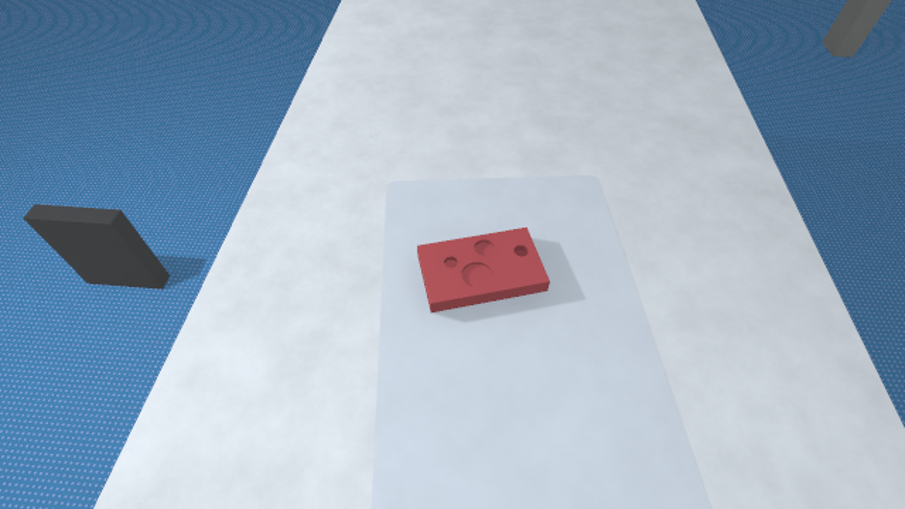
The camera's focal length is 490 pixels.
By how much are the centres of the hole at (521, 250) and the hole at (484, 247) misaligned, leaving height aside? 4.1 centimetres
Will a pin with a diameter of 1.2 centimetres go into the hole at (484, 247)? yes
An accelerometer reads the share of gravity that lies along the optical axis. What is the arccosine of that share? 39 deg
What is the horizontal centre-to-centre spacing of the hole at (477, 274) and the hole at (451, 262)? 3.3 centimetres
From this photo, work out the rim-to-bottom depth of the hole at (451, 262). 0.6 centimetres
